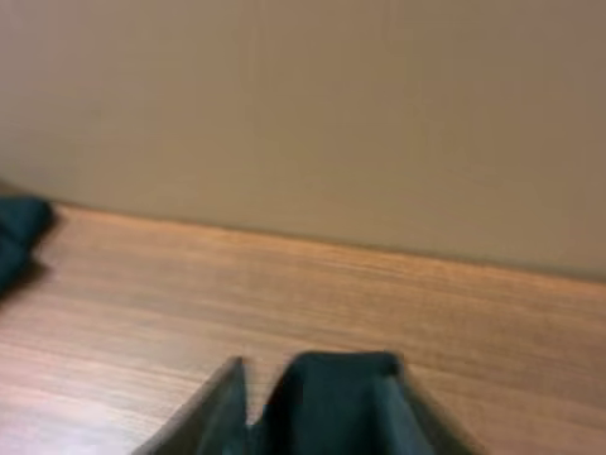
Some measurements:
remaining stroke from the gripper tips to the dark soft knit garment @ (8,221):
25.1cm
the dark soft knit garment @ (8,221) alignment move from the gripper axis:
left 27.4cm and down 7.3cm
